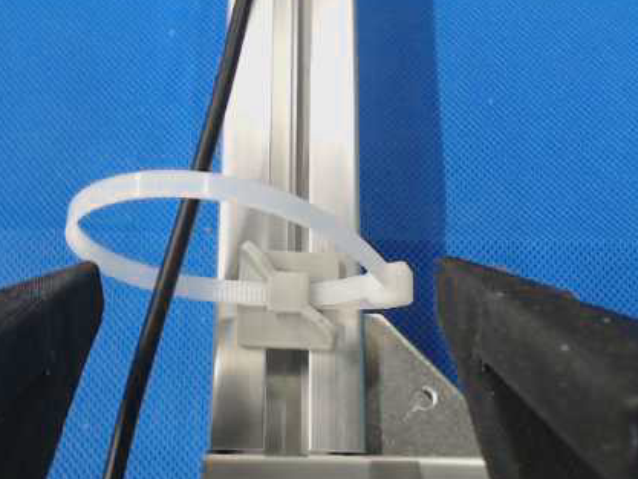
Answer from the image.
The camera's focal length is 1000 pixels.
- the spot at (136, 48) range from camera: 0.26 m
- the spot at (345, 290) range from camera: 0.19 m
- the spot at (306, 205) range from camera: 0.16 m
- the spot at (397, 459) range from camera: 0.19 m
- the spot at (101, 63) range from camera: 0.26 m
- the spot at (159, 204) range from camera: 0.24 m
